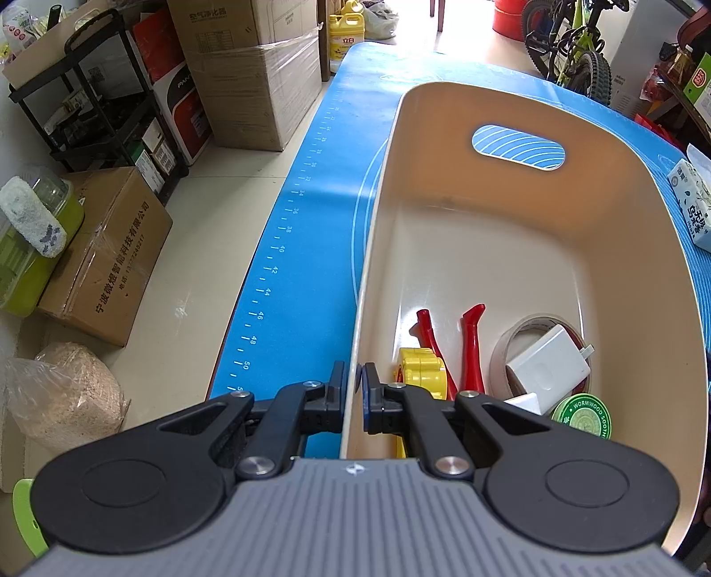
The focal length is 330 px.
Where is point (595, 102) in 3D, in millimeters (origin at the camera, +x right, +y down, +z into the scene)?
(419, -331, 395)

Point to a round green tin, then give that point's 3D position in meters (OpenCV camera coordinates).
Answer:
(582, 415), at (0.146, 0.079, 0.166)

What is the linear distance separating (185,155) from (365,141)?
0.81m

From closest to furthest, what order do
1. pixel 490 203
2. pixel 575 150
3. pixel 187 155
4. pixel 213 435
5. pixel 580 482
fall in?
pixel 580 482
pixel 213 435
pixel 575 150
pixel 490 203
pixel 187 155

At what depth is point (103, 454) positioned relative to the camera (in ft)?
0.17

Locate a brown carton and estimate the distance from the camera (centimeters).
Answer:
(106, 262), 58.6 centimeters

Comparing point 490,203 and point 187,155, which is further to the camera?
point 187,155

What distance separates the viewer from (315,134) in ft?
1.07

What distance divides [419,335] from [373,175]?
0.16 m

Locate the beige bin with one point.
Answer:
(644, 248)

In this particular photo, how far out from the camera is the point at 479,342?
232 millimetres

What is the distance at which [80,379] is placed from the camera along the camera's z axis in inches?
19.92

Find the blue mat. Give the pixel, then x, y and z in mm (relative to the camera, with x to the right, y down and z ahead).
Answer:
(284,248), at (-58, -35, 266)

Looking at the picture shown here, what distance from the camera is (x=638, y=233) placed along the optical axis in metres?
0.18

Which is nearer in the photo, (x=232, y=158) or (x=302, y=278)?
(x=302, y=278)

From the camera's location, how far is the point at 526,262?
260 mm

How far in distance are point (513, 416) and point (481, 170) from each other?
0.23m

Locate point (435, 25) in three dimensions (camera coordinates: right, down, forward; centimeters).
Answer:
(46.0, -153.3, 142.0)

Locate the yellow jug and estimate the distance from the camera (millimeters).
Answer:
(347, 33), 1014 millimeters

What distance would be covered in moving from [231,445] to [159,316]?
0.78 m

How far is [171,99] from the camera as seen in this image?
70.7 cm

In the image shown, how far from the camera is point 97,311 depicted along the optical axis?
57.0 centimetres

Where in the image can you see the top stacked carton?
(213, 19)
